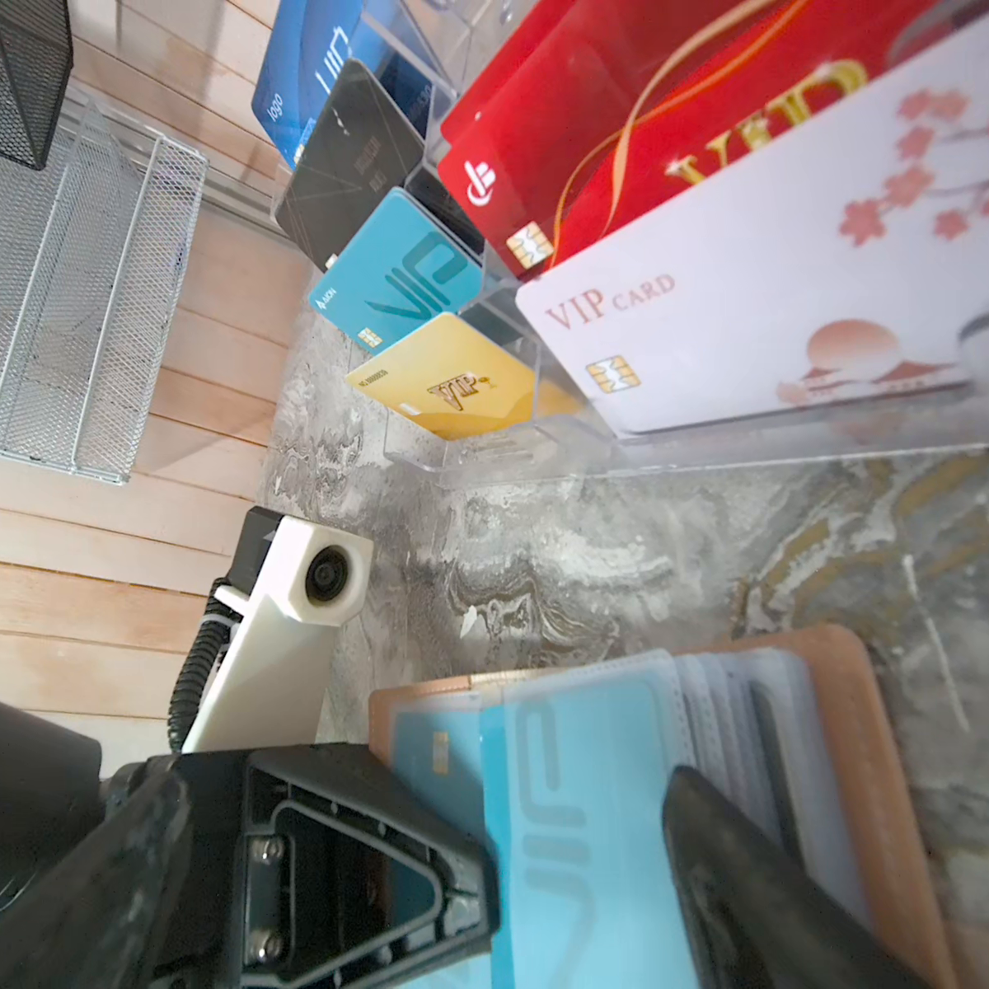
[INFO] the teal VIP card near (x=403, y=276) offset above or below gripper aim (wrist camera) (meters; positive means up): 0.064
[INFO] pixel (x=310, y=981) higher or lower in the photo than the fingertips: lower
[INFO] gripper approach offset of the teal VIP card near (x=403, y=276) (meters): 0.122
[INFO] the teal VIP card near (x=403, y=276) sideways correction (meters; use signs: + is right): -0.004
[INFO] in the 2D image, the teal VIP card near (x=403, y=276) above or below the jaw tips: above
